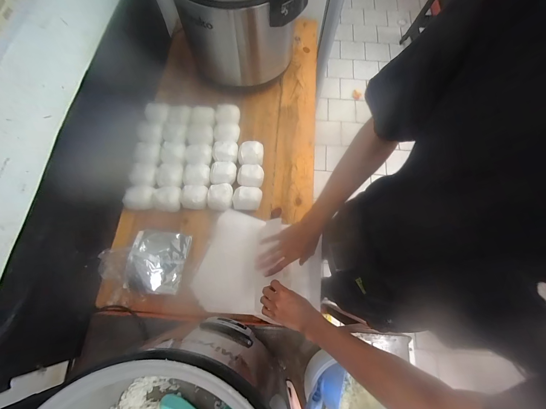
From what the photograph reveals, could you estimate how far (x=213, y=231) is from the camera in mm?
707

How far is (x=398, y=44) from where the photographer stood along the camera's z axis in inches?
68.95

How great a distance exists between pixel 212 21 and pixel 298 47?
0.42 meters

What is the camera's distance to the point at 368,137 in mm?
426

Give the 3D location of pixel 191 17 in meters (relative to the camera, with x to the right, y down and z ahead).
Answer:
(-0.219, -0.502, 0.648)

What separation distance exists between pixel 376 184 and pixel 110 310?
2.326ft

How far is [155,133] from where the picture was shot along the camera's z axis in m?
0.77

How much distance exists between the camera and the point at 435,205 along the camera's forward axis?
0.42 meters

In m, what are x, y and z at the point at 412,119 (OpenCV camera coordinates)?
(0.229, -0.139, 0.396)

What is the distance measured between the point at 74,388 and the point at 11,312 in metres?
0.41

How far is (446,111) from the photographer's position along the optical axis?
0.38 meters

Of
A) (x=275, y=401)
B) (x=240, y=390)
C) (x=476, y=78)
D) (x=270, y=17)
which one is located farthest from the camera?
(x=270, y=17)

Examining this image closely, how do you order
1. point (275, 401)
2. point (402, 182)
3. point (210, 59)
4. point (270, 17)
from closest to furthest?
1. point (402, 182)
2. point (275, 401)
3. point (270, 17)
4. point (210, 59)

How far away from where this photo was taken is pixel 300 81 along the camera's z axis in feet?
2.88

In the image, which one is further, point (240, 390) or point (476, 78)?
point (476, 78)

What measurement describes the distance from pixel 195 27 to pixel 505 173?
2.585 feet

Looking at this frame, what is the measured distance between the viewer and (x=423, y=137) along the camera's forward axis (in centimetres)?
40.5

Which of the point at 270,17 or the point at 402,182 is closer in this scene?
the point at 402,182

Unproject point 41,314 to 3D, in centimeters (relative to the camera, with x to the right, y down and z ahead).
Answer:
(-53.1, 25.3, 55.4)

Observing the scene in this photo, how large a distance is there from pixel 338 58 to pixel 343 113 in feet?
1.36

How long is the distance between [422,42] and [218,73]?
0.65 m

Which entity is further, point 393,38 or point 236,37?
point 393,38

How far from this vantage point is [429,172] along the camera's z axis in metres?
0.42
